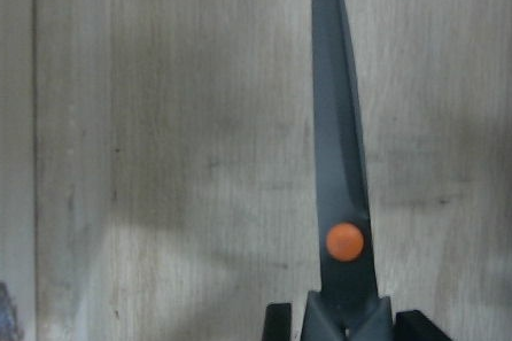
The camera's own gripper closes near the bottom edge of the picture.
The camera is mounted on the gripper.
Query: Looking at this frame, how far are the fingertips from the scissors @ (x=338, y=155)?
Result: About 5.8 centimetres straight-line.
